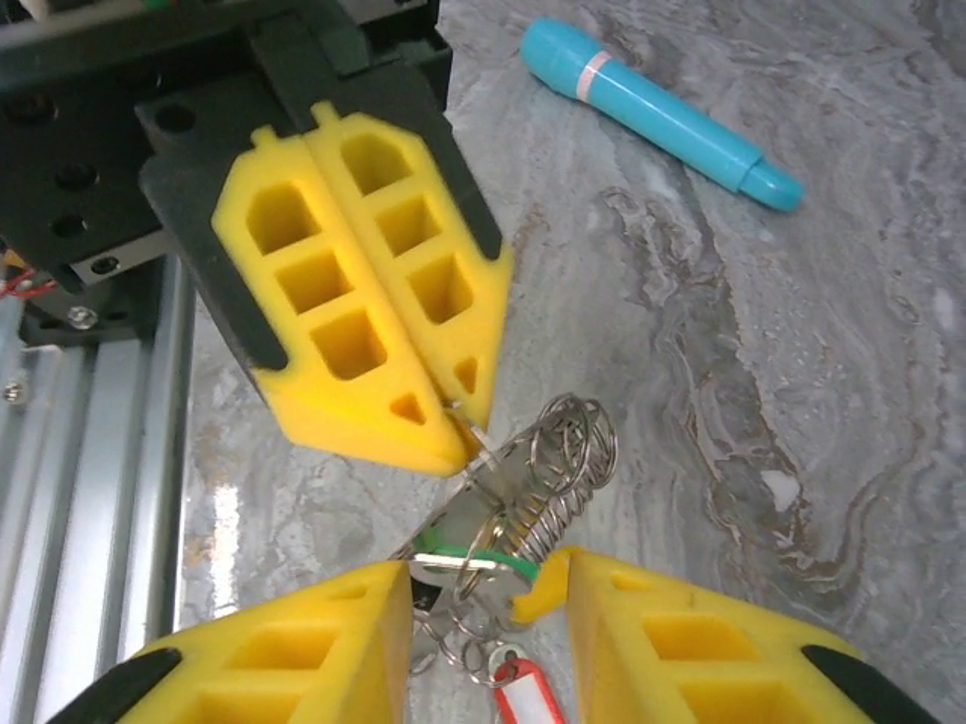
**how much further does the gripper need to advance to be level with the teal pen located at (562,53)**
approx. 16.5 in

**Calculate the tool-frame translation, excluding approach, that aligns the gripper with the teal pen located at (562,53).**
right: 2.3 in / up: 3.7 in

